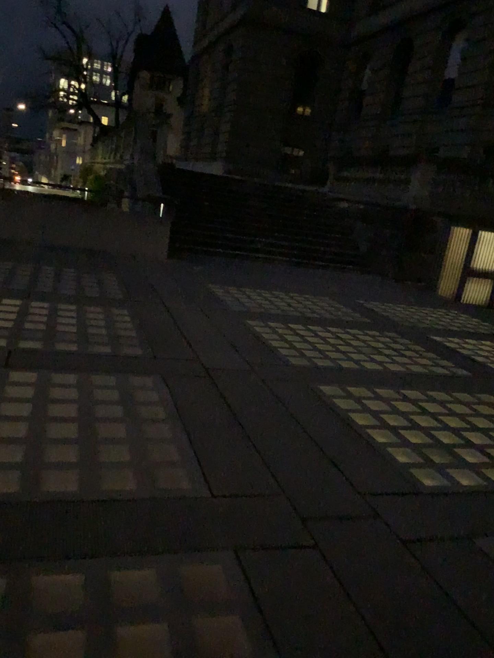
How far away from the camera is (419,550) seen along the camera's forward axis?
98.7 inches

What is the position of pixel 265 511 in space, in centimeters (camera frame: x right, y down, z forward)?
(9, 91, 260)

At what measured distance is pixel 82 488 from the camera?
257 centimetres

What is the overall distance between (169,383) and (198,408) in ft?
1.43

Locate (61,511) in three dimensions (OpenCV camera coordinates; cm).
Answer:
(-79, 82, 234)

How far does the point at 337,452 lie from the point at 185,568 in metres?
1.47

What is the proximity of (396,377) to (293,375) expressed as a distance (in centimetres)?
104

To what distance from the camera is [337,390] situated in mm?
4406

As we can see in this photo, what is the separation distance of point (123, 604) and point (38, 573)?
1.13 ft

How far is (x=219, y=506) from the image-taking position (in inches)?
101

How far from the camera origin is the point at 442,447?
12.1 feet

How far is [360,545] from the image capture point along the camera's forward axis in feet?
8.11

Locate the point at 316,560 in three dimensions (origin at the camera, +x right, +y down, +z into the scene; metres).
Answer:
(0.30, 1.01, 2.31)

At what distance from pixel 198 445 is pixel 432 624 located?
5.01ft

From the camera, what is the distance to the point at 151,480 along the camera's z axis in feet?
8.88

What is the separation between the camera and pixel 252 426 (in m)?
3.51

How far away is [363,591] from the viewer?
2.18 metres
